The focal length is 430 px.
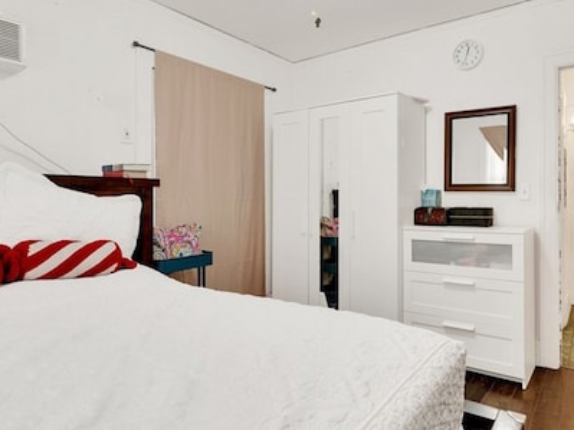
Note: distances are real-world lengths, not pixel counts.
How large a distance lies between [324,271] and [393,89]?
162cm

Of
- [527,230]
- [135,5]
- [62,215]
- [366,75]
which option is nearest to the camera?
[62,215]

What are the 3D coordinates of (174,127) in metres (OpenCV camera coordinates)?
(-0.78, -0.62, 3.25)

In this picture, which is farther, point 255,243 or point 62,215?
point 255,243

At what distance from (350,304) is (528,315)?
1.28m

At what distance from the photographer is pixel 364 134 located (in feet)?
10.4

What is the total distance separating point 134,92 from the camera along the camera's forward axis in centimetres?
306

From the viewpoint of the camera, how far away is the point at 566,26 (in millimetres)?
2726

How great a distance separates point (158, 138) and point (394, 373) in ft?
8.73

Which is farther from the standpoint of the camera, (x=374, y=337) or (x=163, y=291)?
(x=163, y=291)

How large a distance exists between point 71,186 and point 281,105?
223 cm

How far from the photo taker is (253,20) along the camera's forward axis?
3.42m

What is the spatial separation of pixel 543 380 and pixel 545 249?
0.87 m

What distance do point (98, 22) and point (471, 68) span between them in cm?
254

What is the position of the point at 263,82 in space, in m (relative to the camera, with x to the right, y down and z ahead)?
(-0.18, -1.17, 3.99)

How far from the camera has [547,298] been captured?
2.71m

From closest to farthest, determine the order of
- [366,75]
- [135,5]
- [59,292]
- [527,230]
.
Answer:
1. [59,292]
2. [527,230]
3. [135,5]
4. [366,75]

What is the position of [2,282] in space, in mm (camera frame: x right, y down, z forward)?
(-1035, 258, 1706)

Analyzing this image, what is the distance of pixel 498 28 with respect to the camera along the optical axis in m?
3.02

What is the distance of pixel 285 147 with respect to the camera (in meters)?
3.69

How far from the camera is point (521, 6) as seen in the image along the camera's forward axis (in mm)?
2904

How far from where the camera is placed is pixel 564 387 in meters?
2.40

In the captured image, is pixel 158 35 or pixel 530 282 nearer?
pixel 530 282
